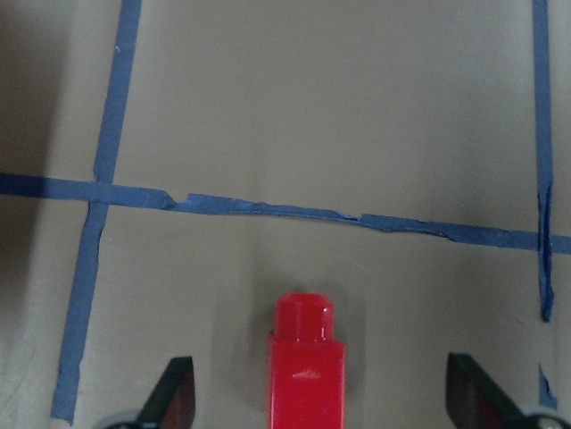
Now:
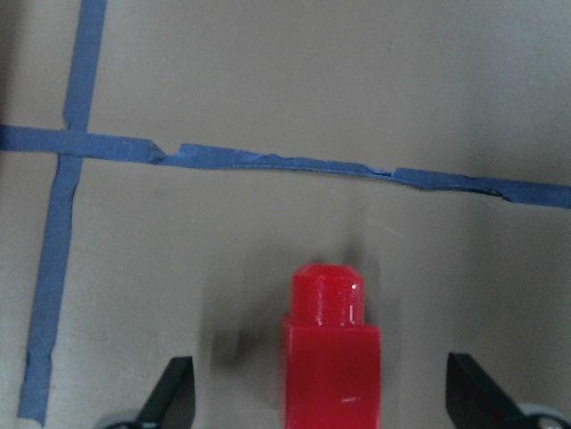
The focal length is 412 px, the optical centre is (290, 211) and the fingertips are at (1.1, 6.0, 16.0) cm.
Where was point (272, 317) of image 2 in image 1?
[260, 335]
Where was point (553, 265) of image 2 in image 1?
[491, 294]
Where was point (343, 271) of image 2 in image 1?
[317, 298]
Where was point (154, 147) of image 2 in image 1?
[167, 197]
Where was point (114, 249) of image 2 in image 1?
[133, 279]
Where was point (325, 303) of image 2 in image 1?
[302, 324]
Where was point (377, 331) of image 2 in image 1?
[344, 346]
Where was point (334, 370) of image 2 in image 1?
[309, 378]
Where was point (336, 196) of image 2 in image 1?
[313, 236]
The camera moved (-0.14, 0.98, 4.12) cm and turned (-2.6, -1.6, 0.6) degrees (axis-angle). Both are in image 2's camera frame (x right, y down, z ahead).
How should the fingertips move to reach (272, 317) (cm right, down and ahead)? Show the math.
In image 1: (260, 335)
Lens distortion: small
With the camera's turn undone = (260, 335) rotated by (2.6, 1.6, -0.6) degrees = (273, 315)
Parallax in y = 315 − 317 = -2 px, too small to triangulate
Depth ≈ 16.6 cm
Right of the camera = (x − centre x) × depth / focal length = (272 − 290) × 16.6 / 412 = -0.7 cm
Down from the camera = (y − centre y) × depth / focal length = (317 − 211) × 16.6 / 412 = 4.3 cm
From the fingertips = (right, down, depth) − fingertips = (-0.7, 4.3, 16.6) − (1.1, 6.0, 16.0) = (-1.8, -1.7, 0.6) cm
Would the fingertips close on that exact spot? maybe
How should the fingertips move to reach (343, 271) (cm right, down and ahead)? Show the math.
In image 1: (317, 298)
Lens distortion: small
With the camera's turn undone = (317, 298) rotated by (2.6, 1.6, -0.6) degrees = (329, 278)
Parallax in x = 329 − 343 = -14 px
Pixels from centre = 329 − 290 = 39 px
Depth = (focal length × move right − pixels from centre × move ahead) / parallax = (412 × (-0.14) − 39 × 4.12) / (-14) = (-57.68 − 160.68) / (-14) = -218.36 / (-14) = 15.6 cm
Right of the camera = (x − centre x) × depth / focal length = (343 − 290) × 15.6 / 412 = 2.0 cm
Down from the camera = (y − centre y) × depth / focal length = (271 − 211) × 15.6 / 412 = 2.3 cm
From the fingertips = (right, down, depth) − fingertips = (2.0, 2.3, 15.6) − (1.1, 6.0, 16.0) = (0.9, -3.7, -0.4) cm
Would the fingertips close on that exact spot? no
